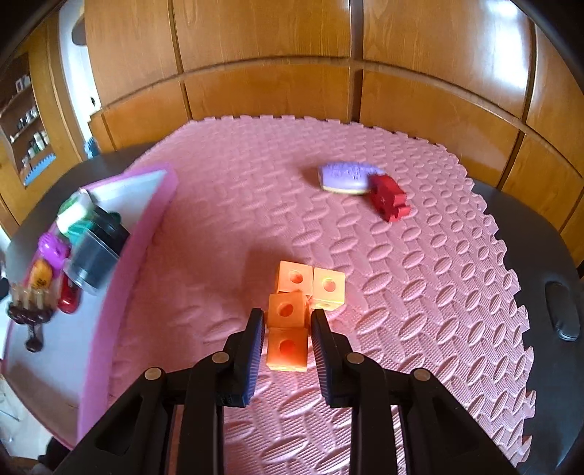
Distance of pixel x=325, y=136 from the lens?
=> About 12.8 in from the camera.
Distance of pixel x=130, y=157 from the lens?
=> About 16.9 in from the camera.
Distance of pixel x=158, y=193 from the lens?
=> About 7.8 in from the camera.
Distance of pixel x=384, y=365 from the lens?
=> About 4.8 in from the camera.
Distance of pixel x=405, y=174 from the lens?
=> About 10.1 in from the camera.
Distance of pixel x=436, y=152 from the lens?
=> About 12.4 in from the camera.
